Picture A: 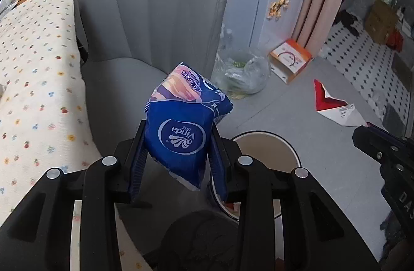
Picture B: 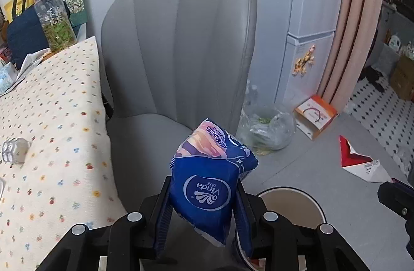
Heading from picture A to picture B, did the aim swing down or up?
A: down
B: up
B
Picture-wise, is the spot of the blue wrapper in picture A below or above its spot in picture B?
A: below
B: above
B
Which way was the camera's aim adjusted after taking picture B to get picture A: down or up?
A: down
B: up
A
